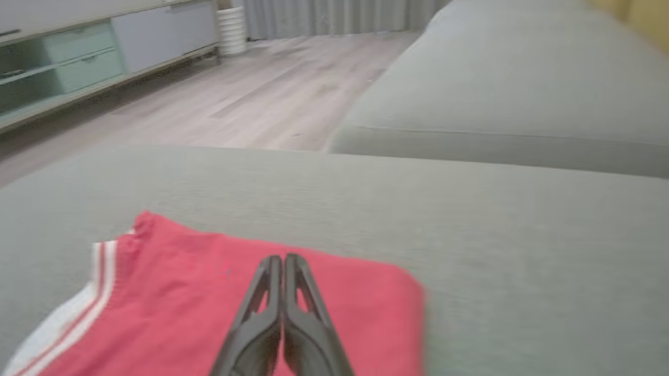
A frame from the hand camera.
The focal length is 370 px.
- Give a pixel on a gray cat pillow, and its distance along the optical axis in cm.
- not found
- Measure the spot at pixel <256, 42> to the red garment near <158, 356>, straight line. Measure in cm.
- 407.9 cm
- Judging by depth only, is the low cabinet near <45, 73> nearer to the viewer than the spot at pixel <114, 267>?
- no
